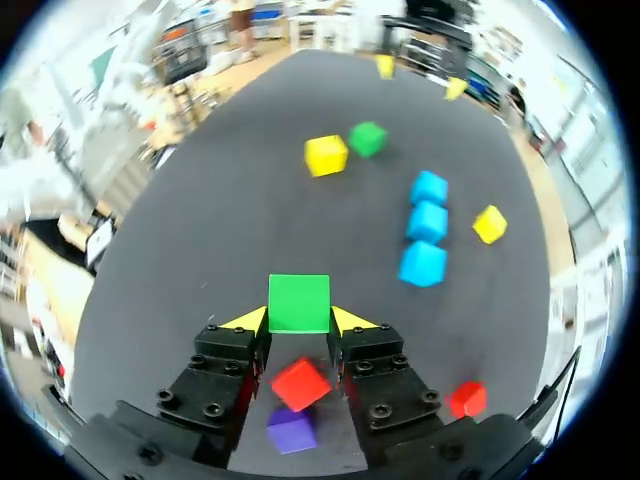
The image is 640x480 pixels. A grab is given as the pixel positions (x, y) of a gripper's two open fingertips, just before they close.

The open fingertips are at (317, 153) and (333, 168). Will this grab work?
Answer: No

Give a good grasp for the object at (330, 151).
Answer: [[300, 166], [346, 157]]

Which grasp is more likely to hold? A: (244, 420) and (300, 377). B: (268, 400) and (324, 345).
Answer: B

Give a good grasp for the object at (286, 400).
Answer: [[274, 397], [328, 360]]

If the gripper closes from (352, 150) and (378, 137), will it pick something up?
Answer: Yes

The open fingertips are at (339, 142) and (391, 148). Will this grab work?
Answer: Yes

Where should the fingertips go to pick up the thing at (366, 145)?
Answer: [[350, 134], [381, 154]]

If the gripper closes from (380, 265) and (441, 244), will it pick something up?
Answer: No

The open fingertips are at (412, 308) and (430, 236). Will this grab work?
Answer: No

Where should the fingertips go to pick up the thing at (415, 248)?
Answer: [[379, 263], [450, 269]]

